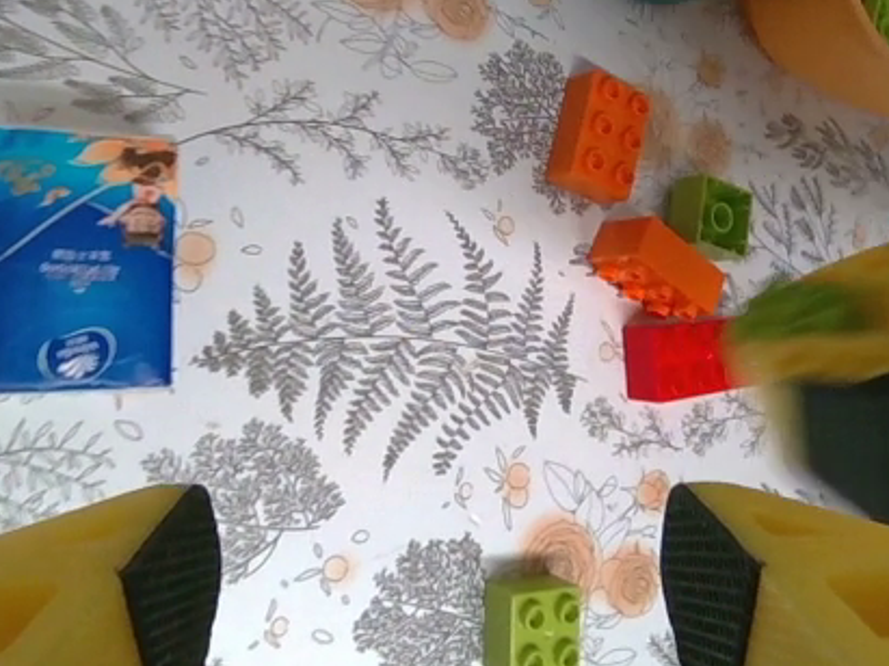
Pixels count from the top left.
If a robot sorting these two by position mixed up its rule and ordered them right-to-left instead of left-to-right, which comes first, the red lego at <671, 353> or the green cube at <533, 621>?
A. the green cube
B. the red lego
B

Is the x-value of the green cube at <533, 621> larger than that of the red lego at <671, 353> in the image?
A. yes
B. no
B

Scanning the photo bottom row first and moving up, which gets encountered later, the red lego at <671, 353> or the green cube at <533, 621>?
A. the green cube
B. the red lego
B

